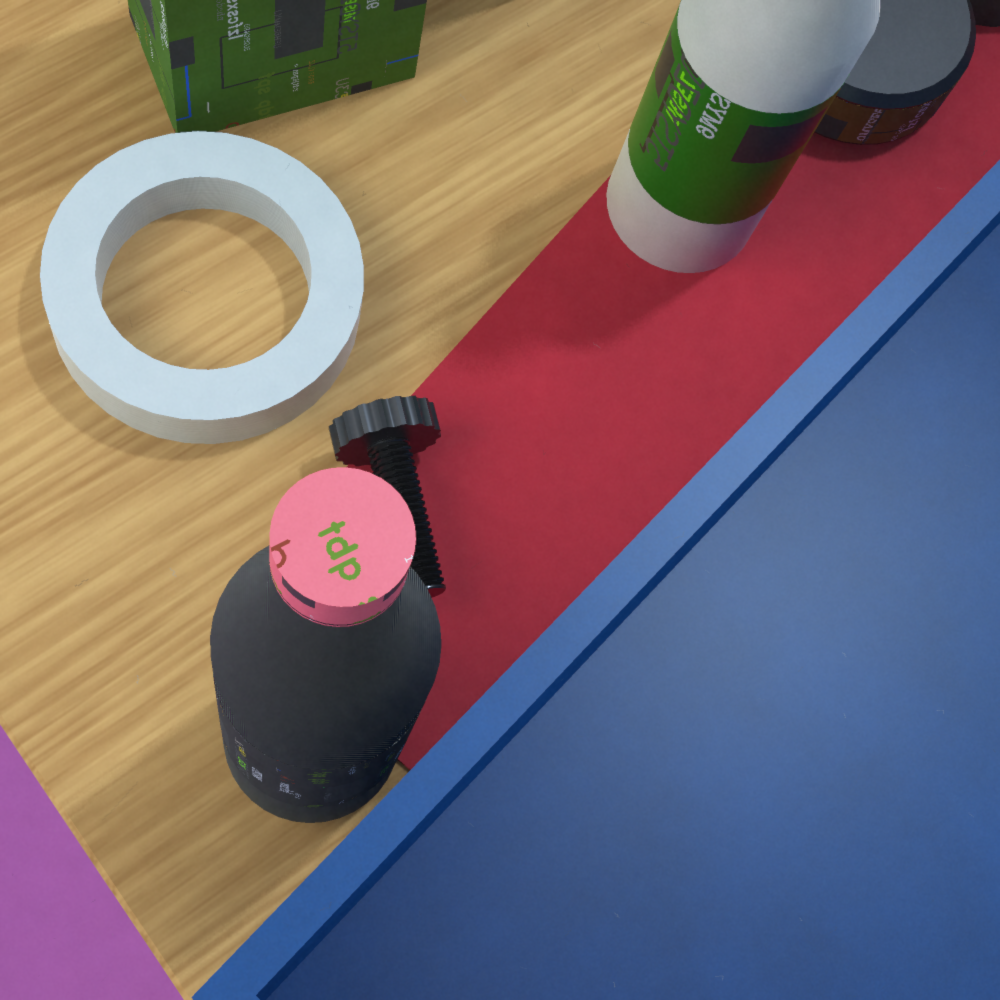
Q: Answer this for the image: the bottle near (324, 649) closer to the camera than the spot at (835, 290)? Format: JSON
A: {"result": true}
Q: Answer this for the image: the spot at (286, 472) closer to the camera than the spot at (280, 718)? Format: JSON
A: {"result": false}
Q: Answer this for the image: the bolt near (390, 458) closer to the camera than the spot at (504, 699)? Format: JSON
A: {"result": false}
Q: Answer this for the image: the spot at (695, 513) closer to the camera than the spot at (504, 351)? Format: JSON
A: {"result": true}
